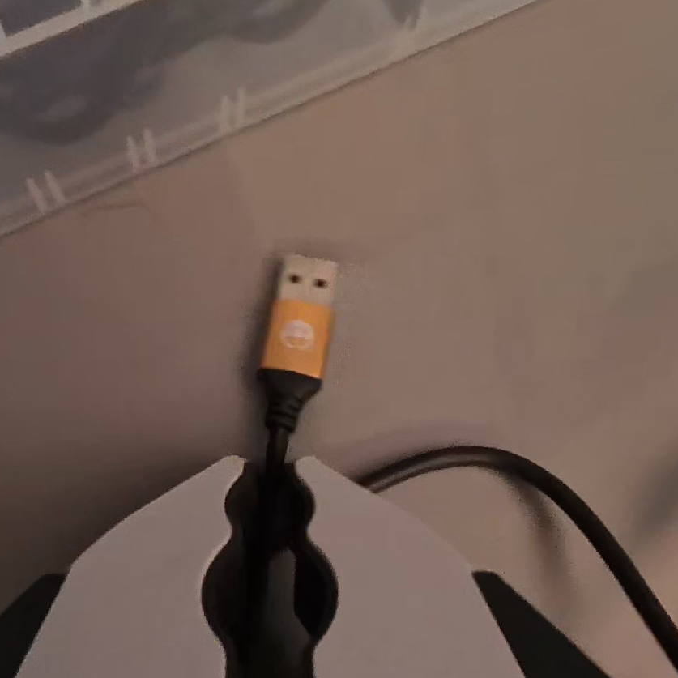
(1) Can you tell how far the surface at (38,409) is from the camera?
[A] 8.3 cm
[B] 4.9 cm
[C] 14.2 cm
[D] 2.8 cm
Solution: [C]
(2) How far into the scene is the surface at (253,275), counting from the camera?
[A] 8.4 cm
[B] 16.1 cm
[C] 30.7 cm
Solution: [B]
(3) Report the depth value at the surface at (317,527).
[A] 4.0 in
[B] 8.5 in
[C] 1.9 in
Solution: [A]
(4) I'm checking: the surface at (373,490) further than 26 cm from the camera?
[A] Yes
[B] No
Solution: [B]
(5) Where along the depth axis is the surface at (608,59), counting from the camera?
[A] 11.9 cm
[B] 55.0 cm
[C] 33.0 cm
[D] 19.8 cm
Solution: [D]
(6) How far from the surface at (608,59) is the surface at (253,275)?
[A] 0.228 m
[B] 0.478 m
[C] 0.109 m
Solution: [C]
